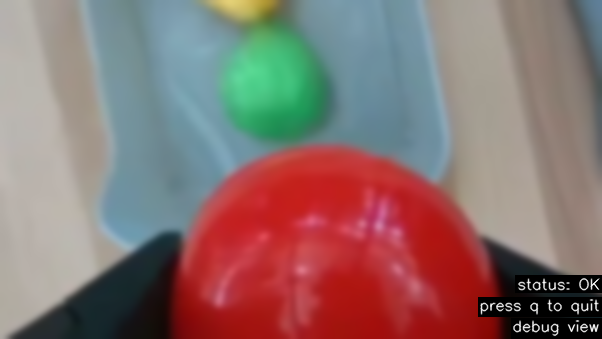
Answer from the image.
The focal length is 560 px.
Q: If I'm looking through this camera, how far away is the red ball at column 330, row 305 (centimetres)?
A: Roughly 7.3 cm from the viewpoint.
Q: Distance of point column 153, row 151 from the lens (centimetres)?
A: 27.8 cm or so.
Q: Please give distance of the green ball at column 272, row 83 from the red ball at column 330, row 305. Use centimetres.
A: 17.3 cm or so.
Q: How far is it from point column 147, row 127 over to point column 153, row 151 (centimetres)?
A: Around 1.3 cm, point to point.
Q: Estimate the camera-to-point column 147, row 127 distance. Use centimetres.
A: Point column 147, row 127 sits about 28.0 cm away.
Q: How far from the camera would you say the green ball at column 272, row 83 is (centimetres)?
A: About 23.6 cm from the camera.
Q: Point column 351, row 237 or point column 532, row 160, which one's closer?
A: Point column 351, row 237 is nearer the lens.
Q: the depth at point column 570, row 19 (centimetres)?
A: 26.5 cm or so.
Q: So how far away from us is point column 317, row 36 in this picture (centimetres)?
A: It's roughly 27.7 cm from the lens.
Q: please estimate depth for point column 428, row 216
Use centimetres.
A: It's 8.0 cm away.
